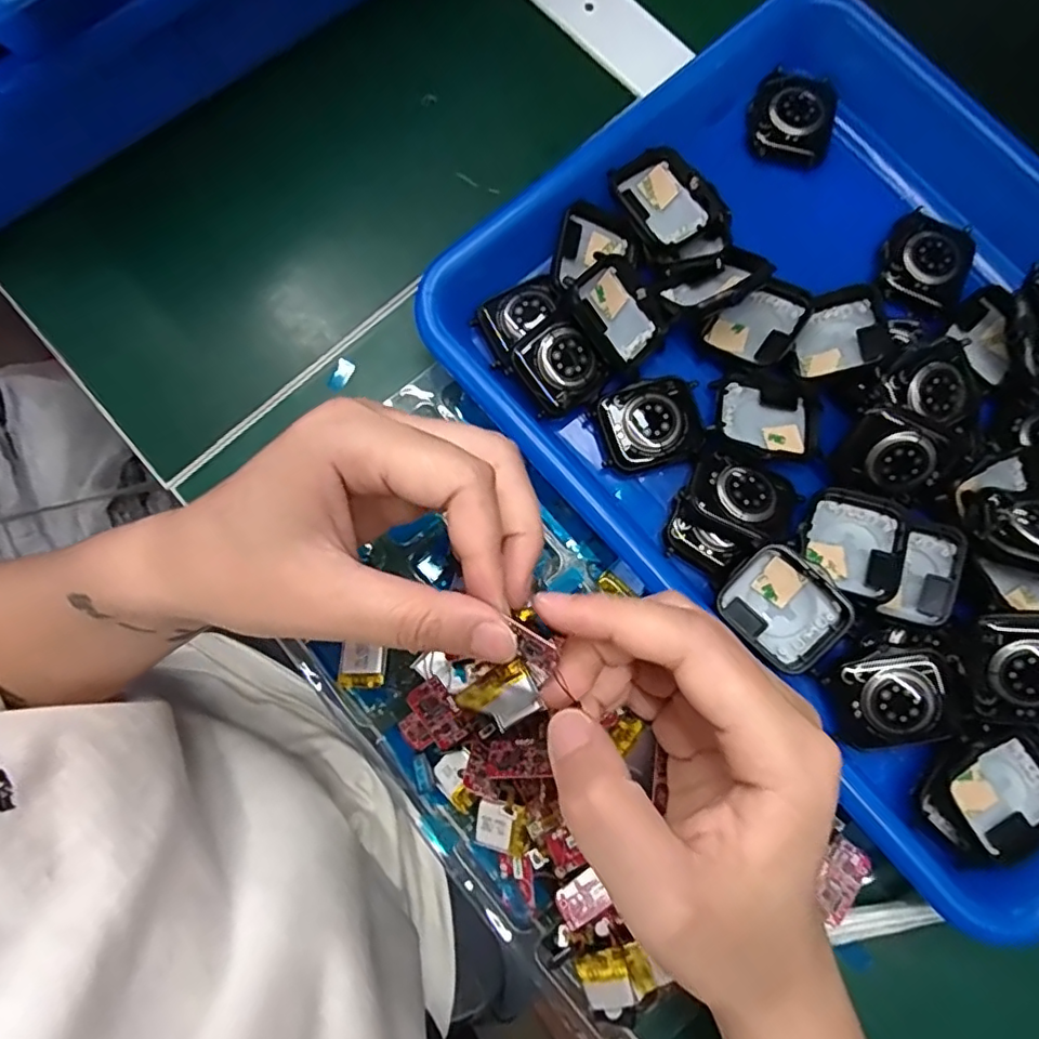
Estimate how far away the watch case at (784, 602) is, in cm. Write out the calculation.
Opposite edges: (740, 566), (827, 653)
Real span: about 4.6 cm
Apparent span = sqrt((827 - 740)^2 + (653 - 566)^2) = 123 px
Focal length: about 630 px
Distance = focal length * real span / apparent span = 630 * 4.6 / 123 = 23.6 cm
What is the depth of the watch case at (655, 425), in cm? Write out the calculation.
Opposite edges: (600, 438), (697, 410)
Real span: about 4.2 cm
Apparent span = sqrt((697 - 600)^2 + (438 - 410)^2) = 101 px
Distance = focal length * real span / apparent span = 630 * 4.2 / 101 = 26.2 cm
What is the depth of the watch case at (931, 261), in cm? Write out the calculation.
Opposite edges: (880, 245), (966, 281)
Real span: about 4.0 cm
Apparent span = sqrt((966 - 880)^2 + (281 - 245)^2) = 93 px
Distance = focal length * real span / apparent span = 630 * 4.0 / 93 = 27.1 cm
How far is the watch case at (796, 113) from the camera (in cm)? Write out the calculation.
Opposite edges: (800, 74), (779, 164)
Real span: about 4.2 cm
Apparent span = sqrt((800 - 779)^2 + (164 - 74)^2) = 92 px
Distance = focal length * real span / apparent span = 630 * 4.2 / 92 = 28.8 cm
